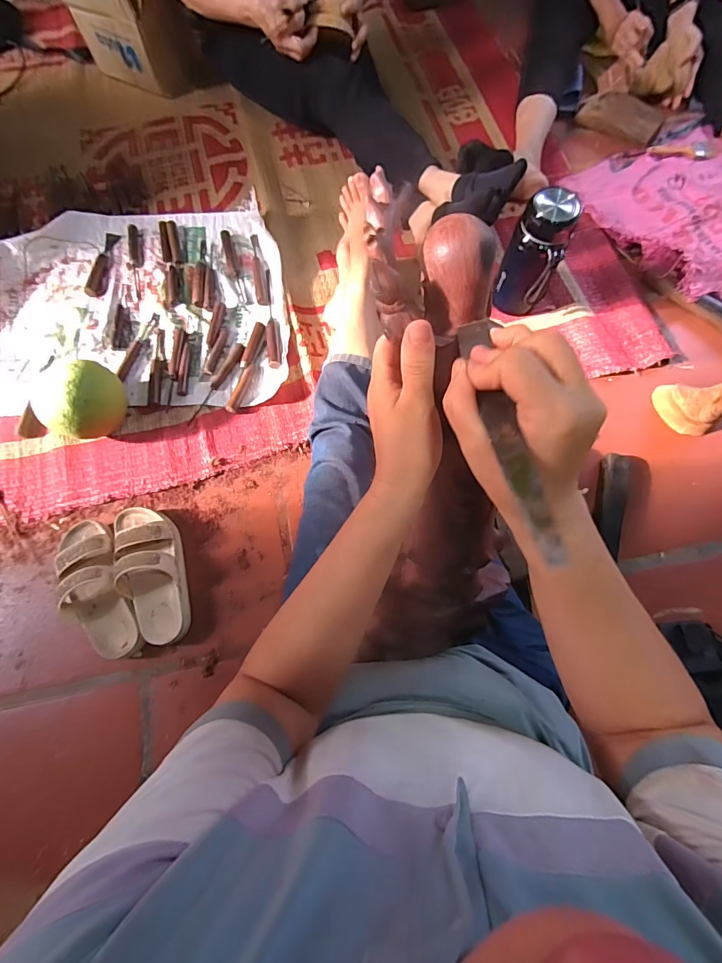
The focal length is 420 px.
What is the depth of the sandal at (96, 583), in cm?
66.2
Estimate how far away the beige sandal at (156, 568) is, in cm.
67.3
